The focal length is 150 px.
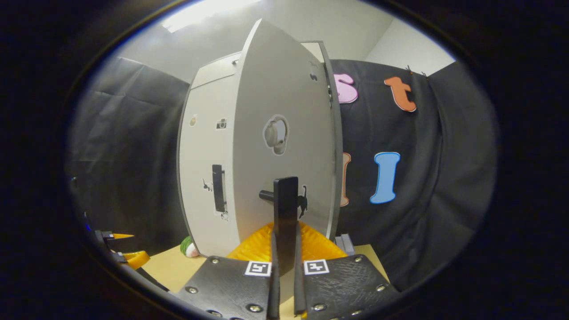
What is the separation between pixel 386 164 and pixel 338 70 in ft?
2.04

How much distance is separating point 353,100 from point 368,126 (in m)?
0.16

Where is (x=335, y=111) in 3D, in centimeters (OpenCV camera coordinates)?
(9.9, -11.8, 25.3)

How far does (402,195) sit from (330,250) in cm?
69.1

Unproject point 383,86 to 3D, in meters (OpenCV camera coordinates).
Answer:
(0.513, -0.464, 0.502)

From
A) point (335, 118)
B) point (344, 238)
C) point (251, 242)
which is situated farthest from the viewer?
point (344, 238)

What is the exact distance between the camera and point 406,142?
0.49 meters

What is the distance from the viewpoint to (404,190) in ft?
1.65

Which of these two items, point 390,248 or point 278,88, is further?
point 390,248

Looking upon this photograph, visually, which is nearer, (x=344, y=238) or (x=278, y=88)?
(x=278, y=88)

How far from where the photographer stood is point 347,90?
1.890 feet

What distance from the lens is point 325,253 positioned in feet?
0.26

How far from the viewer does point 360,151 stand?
1.873 ft

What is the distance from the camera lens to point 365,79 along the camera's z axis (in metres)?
0.54

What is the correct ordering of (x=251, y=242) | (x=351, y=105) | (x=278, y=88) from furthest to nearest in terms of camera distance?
1. (x=351, y=105)
2. (x=278, y=88)
3. (x=251, y=242)

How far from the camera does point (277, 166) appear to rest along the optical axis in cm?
14.7

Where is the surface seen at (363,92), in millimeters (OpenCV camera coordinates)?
(389, -406, 547)

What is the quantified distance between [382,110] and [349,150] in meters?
0.29

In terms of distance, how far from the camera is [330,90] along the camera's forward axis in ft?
0.85

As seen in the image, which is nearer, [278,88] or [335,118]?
[278,88]

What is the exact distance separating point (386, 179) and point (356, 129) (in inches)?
11.85

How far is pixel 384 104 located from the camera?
51.2 cm

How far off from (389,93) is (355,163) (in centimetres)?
46.8
